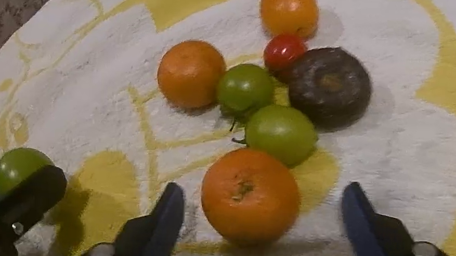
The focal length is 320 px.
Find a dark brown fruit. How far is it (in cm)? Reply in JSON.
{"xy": [329, 88], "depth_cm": 14.6}
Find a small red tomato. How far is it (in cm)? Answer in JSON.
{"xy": [284, 52], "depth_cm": 16.8}
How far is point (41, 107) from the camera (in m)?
0.20
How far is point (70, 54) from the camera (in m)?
0.24
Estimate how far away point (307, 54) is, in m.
0.15
